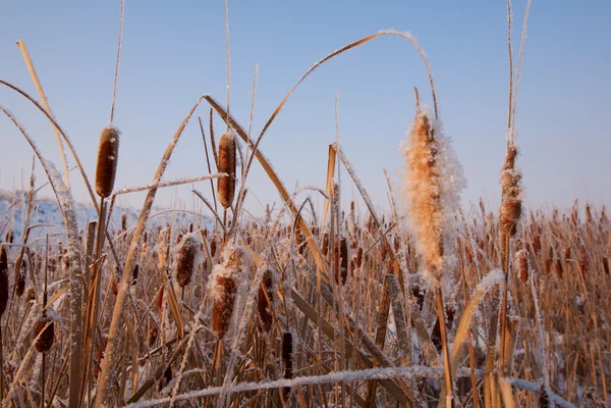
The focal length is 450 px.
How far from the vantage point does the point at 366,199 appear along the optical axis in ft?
3.63

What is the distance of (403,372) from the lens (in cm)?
81

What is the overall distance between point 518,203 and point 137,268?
4.99 feet

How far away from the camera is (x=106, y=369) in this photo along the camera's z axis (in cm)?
80

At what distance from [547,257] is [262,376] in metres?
3.67

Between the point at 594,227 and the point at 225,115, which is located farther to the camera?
the point at 594,227

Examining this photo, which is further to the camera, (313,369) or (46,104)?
(313,369)

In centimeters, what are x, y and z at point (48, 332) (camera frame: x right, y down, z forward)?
(-58, 29, 101)

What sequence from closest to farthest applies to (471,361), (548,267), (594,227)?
(471,361)
(548,267)
(594,227)

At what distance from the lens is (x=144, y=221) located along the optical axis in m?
0.89

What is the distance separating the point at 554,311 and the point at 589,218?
6.35ft

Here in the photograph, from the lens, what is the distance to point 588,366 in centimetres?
308

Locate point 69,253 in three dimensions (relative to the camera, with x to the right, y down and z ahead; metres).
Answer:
(-0.41, 0.09, 0.78)

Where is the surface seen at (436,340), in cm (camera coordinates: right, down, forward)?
(38, 40, 131)

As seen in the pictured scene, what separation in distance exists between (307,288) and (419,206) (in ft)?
8.28

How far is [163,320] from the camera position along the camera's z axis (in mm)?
1214

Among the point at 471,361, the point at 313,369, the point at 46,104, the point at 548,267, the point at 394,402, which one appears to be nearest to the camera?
the point at 471,361

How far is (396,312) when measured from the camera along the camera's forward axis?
0.99m

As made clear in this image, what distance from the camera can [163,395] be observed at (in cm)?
114

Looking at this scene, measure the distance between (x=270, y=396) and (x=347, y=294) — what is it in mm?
1726

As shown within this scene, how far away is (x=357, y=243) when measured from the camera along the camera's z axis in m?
3.29

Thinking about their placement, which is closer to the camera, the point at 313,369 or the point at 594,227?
the point at 313,369

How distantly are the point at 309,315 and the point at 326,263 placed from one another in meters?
0.15
